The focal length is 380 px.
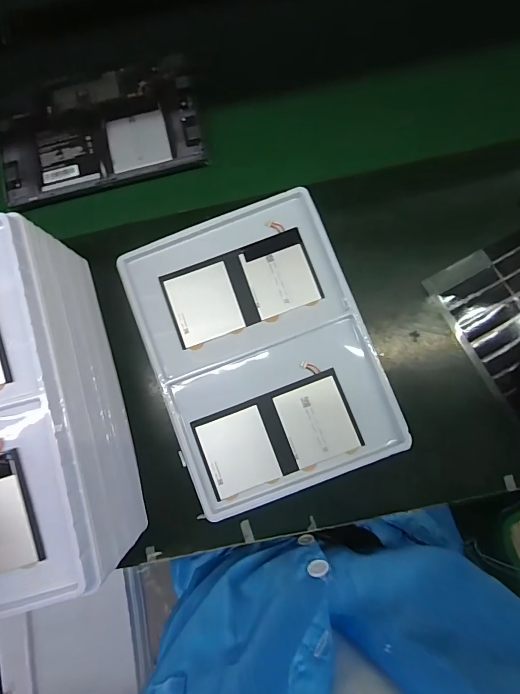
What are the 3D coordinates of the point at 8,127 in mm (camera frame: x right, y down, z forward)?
(-321, -280, 466)

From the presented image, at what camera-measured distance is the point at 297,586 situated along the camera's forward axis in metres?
0.330

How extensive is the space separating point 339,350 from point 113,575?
0.474 meters

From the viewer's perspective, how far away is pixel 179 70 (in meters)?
0.468

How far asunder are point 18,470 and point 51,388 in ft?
0.228

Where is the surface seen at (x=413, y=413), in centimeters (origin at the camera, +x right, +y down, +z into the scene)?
(17.1, 7.5, 43.1)

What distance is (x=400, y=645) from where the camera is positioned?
25.7 centimetres

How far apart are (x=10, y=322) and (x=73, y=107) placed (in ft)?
1.082

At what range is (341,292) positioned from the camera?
43.5 centimetres

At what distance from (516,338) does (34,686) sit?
2.649 ft

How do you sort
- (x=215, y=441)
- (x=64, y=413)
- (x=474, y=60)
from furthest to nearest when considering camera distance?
(x=474, y=60), (x=215, y=441), (x=64, y=413)

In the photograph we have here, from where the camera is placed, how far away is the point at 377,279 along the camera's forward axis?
0.456 m

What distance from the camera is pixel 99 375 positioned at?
393 mm

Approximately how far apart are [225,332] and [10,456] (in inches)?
9.42

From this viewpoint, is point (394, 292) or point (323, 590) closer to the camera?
point (323, 590)

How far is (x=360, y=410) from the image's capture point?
0.428 m

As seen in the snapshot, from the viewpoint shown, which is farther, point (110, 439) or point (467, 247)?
point (467, 247)

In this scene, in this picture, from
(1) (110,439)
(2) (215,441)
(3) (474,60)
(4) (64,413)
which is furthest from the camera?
(3) (474,60)

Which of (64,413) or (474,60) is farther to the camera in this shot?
(474,60)

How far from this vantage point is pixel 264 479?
0.422m

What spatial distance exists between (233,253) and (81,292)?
0.178 metres

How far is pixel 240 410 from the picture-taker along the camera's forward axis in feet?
1.409

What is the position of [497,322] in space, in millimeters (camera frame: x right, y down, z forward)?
(265, -28, 435)
